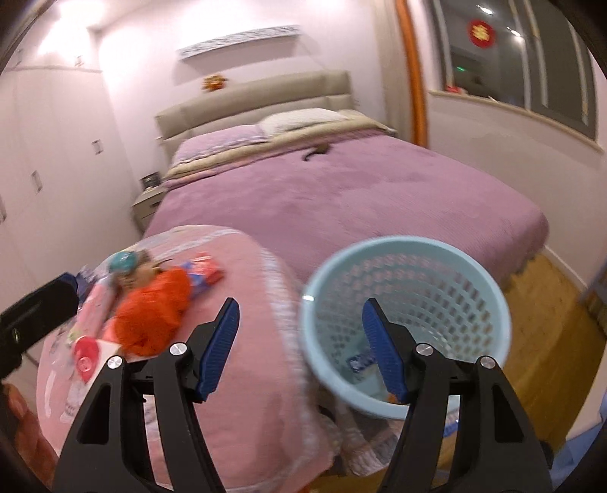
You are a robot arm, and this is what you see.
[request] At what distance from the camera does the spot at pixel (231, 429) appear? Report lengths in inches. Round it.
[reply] Approx. 6 in.
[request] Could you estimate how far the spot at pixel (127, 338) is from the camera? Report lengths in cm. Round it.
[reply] Approx. 19 cm.
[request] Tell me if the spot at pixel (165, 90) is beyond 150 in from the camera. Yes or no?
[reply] No.
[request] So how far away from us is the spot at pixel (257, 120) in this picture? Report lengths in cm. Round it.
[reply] Approx. 180 cm.
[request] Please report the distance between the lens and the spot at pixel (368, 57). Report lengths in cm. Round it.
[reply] Approx. 186 cm.
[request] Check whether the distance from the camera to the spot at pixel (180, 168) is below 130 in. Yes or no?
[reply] Yes.
